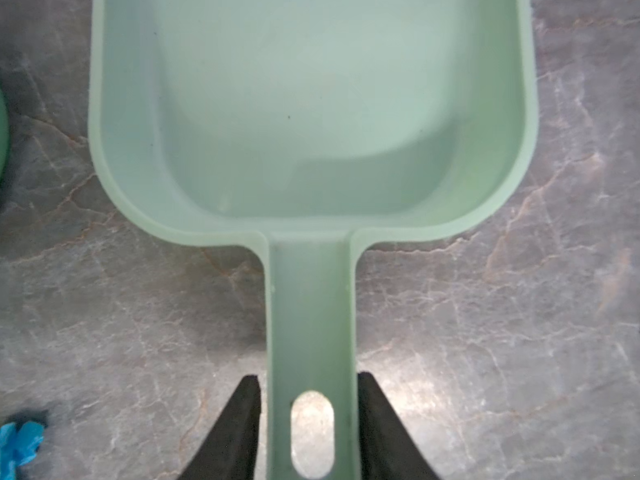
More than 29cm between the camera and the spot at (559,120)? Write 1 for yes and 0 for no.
0

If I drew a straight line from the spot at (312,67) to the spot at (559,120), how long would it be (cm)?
About 10.2cm

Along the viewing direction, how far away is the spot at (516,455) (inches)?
About 5.1in

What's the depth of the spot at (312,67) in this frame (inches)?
About 4.4in

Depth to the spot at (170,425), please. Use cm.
About 12.2cm

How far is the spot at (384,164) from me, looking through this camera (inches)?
About 4.5in

